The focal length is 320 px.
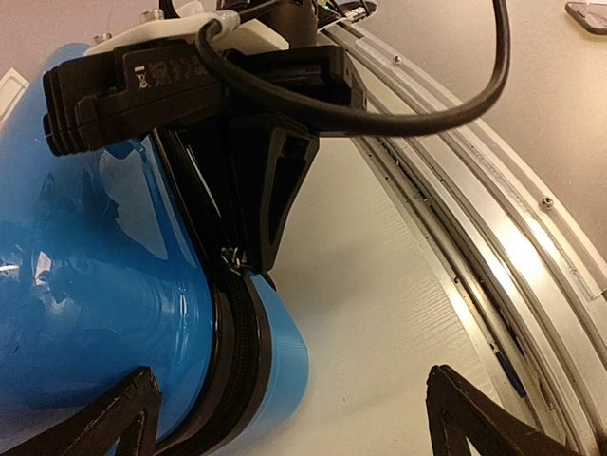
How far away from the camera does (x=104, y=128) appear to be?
2.49 inches

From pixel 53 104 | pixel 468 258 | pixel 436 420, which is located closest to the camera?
pixel 53 104

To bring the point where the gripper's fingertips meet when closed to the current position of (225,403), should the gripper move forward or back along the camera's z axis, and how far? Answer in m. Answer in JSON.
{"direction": "forward", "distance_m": 0.028}

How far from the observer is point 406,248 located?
257 millimetres

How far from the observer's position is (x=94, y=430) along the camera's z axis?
56 millimetres

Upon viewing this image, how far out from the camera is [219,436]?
12.2 centimetres

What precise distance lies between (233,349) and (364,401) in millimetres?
139

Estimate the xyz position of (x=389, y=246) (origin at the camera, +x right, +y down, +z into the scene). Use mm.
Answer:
(80, 21, 264)

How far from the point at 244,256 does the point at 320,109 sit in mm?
103

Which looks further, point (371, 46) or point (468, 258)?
point (371, 46)

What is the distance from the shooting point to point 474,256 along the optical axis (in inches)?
9.12

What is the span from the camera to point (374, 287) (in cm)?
25.2

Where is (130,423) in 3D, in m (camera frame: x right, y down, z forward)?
(-0.049, 0.060, 0.074)

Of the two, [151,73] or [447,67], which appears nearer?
[151,73]

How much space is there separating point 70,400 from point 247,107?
0.126 metres

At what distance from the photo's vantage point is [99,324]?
80 mm

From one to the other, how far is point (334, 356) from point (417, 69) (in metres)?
0.319

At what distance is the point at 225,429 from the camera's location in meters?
0.121

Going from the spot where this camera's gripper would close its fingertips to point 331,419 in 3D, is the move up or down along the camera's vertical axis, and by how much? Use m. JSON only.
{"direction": "down", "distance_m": 0.097}

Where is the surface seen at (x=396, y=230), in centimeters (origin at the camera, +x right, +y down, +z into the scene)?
(8.8, 0.7, 26.8)

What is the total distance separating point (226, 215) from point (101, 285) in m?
0.073

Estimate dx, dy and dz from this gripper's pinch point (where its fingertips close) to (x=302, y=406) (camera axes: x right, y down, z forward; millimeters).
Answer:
(6, 92, 133)

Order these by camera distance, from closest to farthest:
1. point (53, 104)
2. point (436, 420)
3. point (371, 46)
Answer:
point (53, 104), point (436, 420), point (371, 46)

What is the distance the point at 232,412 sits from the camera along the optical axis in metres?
0.122

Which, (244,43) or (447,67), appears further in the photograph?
(447,67)

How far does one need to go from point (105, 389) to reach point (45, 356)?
23 mm

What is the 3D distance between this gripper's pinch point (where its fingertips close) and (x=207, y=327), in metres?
0.042
